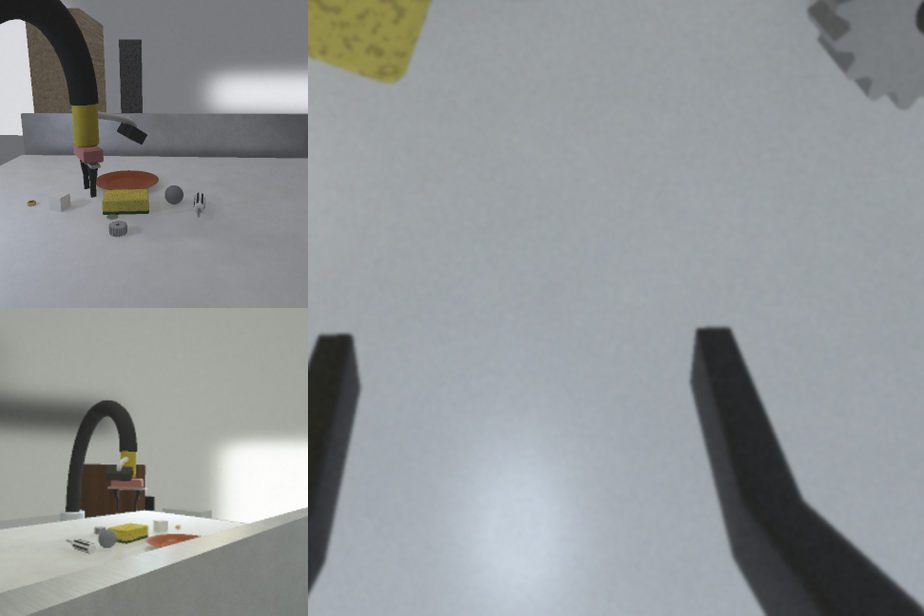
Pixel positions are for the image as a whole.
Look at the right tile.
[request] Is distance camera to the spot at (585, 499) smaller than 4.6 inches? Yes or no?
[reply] No.
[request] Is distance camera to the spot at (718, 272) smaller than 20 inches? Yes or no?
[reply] Yes.
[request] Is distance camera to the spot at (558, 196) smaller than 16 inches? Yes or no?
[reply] Yes.
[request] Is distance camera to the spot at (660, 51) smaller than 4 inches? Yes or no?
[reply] No.
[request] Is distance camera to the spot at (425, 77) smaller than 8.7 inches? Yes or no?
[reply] Yes.
